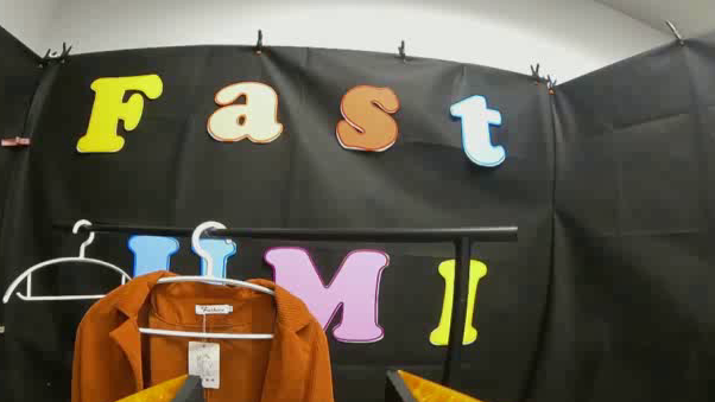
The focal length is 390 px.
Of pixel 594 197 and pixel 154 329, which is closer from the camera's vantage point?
pixel 154 329

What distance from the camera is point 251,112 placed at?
113.1cm

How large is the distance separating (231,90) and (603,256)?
133.8 cm

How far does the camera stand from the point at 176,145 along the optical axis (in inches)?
41.30

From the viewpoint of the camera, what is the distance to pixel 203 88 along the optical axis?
112.0cm

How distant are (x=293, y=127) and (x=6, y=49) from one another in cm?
108.0

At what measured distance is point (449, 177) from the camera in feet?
3.92

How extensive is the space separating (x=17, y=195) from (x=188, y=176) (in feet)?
2.04

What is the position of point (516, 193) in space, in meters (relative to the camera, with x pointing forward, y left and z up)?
(1.209, -0.540, 0.029)

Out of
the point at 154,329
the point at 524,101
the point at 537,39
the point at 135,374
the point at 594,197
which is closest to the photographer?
the point at 135,374

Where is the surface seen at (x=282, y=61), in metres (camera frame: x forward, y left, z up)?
(1.211, 0.244, 0.551)

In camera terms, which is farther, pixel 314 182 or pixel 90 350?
pixel 314 182

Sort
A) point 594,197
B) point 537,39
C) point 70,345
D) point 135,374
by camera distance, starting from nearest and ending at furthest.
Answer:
point 135,374 → point 70,345 → point 594,197 → point 537,39

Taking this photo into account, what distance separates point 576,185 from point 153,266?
138.2 cm

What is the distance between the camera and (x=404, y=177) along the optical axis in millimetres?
1170

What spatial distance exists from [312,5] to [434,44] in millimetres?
724

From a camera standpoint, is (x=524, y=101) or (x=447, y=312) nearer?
(x=447, y=312)

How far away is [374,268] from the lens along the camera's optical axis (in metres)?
1.05

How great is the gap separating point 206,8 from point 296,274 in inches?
61.92

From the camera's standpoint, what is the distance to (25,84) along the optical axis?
35.01 inches

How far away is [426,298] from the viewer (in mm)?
1059

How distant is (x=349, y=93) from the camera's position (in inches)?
47.98

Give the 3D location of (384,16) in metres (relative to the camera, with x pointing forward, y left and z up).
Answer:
(1.756, -0.176, 1.083)
